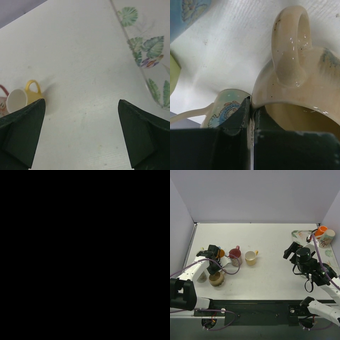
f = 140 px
### Give the depth of the white patterned mug at 222,106 relative to the camera.
A. 34.3 centimetres
B. 58.5 centimetres
C. 20.1 centimetres
D. 99.9 centimetres
C. 20.1 centimetres

### camera to the point at 217,84 distance pls
A. 22.8 centimetres
B. 15.9 centimetres
A. 22.8 centimetres

### Guess how far the point at 281,118 is from the lens.
A. 9.7 centimetres
B. 6.0 centimetres
C. 15.5 centimetres
D. 24.9 centimetres
C. 15.5 centimetres

### Looking from the camera, how much further away is the point at 239,89 than the point at 314,19?
A. 4.5 centimetres
B. 2.3 centimetres
C. 9.2 centimetres
C. 9.2 centimetres

